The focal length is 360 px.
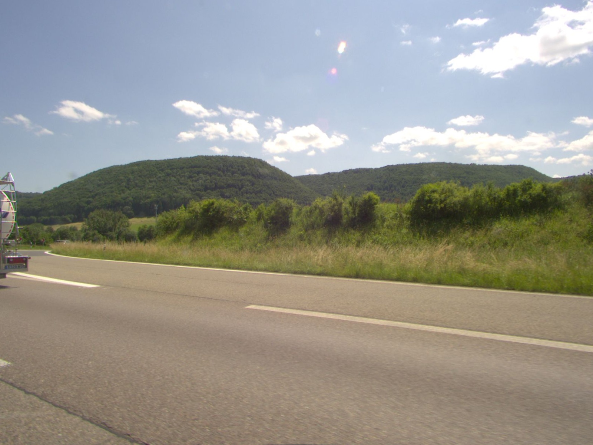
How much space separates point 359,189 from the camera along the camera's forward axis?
30563 millimetres

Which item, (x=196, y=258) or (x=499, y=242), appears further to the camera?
(x=499, y=242)

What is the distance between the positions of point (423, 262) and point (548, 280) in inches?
150

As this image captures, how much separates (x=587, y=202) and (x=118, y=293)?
27.4 m

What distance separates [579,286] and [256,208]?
30550mm

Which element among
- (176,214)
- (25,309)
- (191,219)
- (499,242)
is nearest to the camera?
(25,309)

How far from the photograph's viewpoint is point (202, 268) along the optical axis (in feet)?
54.3

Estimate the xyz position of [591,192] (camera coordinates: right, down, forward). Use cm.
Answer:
(1888, -186, 2331)

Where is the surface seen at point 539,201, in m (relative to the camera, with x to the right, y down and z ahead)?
(16.48, -1.37, 24.67)

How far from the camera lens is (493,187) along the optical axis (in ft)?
84.9

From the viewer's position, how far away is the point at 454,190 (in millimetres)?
27325

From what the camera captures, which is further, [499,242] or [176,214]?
[176,214]

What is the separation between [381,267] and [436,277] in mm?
2058

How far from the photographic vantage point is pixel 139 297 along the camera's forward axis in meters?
8.67

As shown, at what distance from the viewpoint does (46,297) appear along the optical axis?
341 inches

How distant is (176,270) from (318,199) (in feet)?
63.2

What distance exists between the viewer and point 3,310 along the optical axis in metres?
7.21

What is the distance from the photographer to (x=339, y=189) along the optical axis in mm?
32077

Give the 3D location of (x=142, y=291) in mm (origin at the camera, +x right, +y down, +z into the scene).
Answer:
(-4049, 1749, 9549)

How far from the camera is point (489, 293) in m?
9.40

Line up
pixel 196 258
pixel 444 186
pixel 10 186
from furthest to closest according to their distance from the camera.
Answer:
1. pixel 444 186
2. pixel 196 258
3. pixel 10 186

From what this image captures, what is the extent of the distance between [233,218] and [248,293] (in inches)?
1183

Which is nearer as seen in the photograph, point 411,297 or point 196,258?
point 411,297
